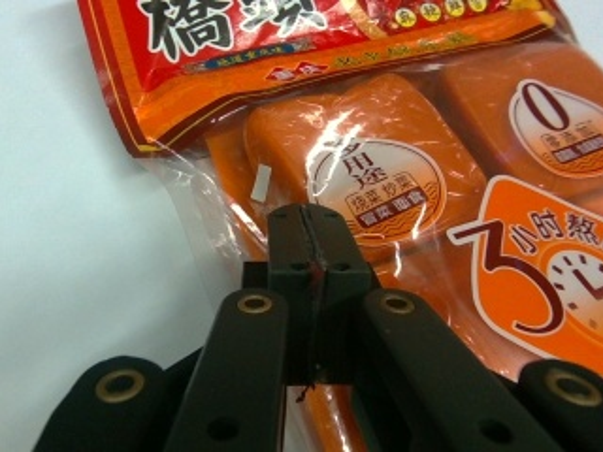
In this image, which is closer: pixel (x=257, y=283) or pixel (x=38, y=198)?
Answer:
pixel (x=257, y=283)
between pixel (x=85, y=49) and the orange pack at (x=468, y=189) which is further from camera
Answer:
pixel (x=85, y=49)
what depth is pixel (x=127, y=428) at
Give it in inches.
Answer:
1.9 in
